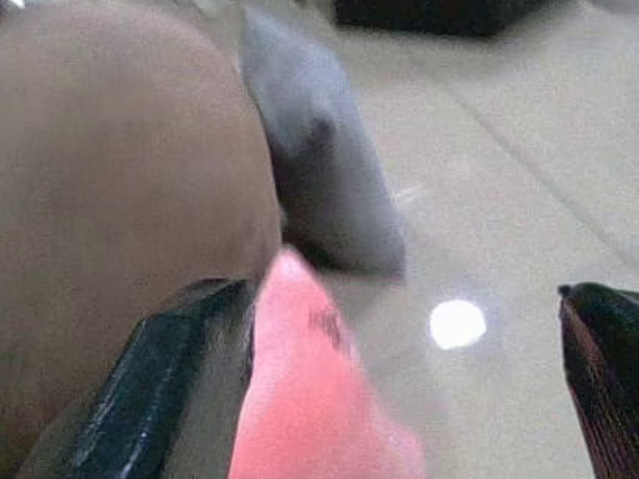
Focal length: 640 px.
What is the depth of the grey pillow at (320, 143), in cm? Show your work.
True size ~ 36.4 cm
Edge pixels: (289, 26), (354, 270)
Apparent size = sqrt((354 - 289)**2 + (270 - 26)**2) = 253 px
Depth = focal length * true size / apparent size = 640 * 36.4 / 253 = 92.1 cm
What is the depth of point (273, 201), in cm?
68.4
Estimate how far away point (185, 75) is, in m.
0.728
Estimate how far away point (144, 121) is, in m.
0.653
